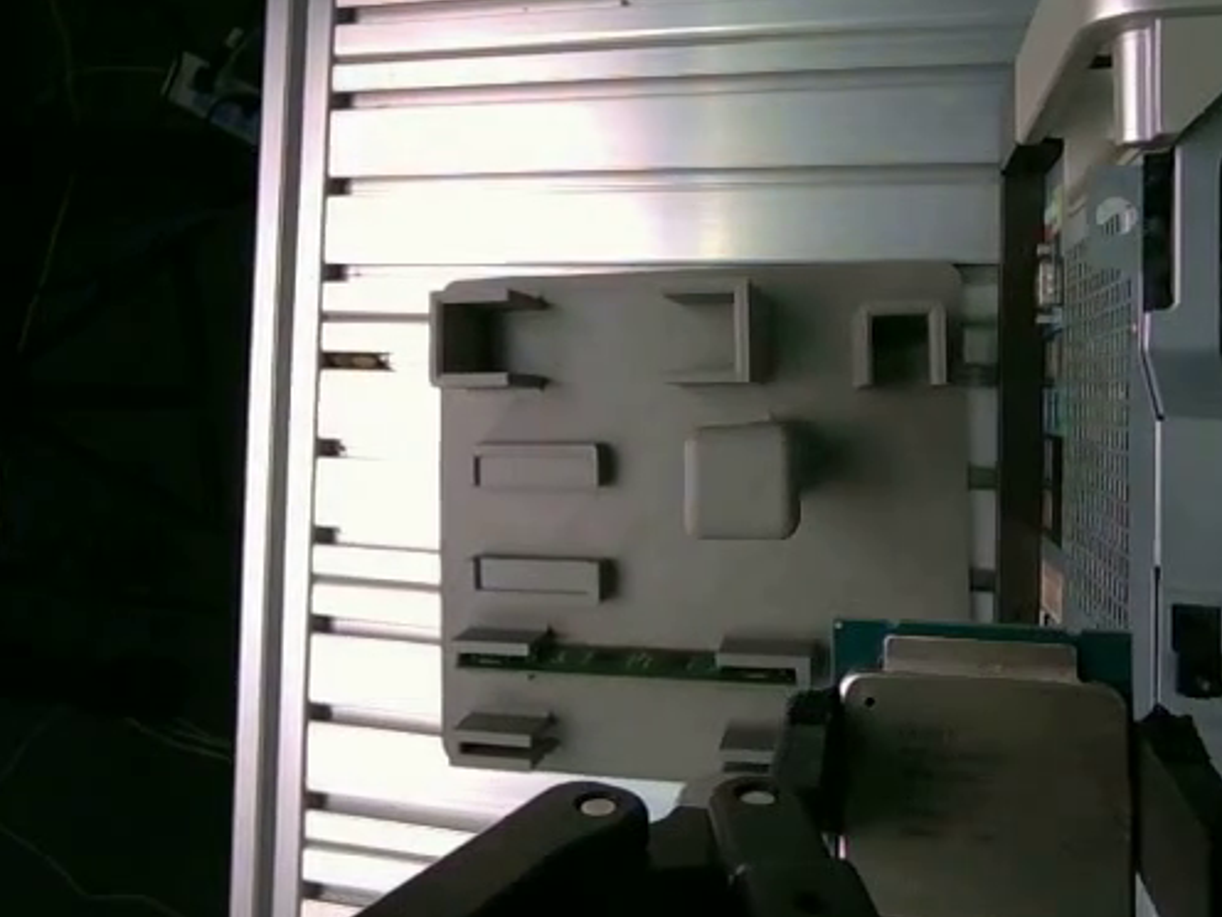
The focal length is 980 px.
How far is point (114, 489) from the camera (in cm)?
141.8
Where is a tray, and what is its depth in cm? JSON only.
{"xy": [703, 494], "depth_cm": 25.2}
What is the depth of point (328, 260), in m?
0.421
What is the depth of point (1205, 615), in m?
0.204
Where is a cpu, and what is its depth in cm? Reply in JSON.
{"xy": [984, 812], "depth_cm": 12.2}
